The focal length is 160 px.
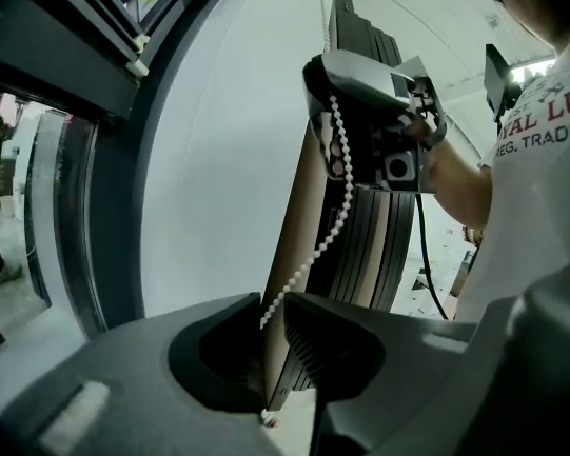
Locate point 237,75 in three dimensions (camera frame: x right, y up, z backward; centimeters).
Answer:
(-7.4, 26.0, -19.4)

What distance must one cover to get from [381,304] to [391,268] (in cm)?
16.3

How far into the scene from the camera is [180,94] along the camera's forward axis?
0.596 feet

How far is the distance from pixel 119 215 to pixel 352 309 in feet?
1.182

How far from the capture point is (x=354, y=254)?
19.24 inches

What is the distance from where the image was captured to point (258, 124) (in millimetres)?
221

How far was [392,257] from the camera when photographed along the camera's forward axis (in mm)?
525

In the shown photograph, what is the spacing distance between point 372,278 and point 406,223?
0.228 m

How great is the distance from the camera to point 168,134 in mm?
193

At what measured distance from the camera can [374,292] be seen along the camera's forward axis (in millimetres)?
544

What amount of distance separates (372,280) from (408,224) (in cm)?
23.8

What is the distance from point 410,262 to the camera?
1.146m

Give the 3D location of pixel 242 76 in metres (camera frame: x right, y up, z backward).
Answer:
(-0.065, 0.258, -0.196)

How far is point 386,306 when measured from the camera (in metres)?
0.576

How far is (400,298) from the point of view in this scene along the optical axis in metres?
1.189

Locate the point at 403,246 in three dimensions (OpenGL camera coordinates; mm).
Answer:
(434, -74, -524)
